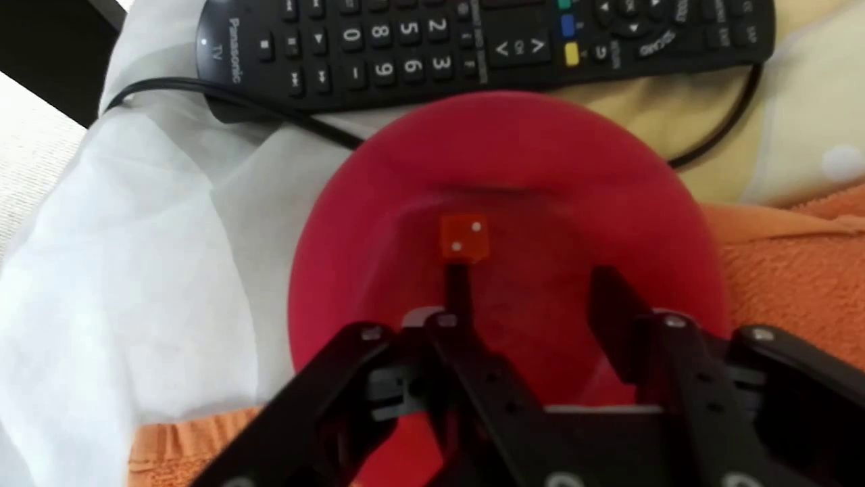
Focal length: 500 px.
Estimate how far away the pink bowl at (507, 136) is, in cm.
15.0
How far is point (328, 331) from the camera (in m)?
0.158
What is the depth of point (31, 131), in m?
0.934
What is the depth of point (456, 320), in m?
0.125
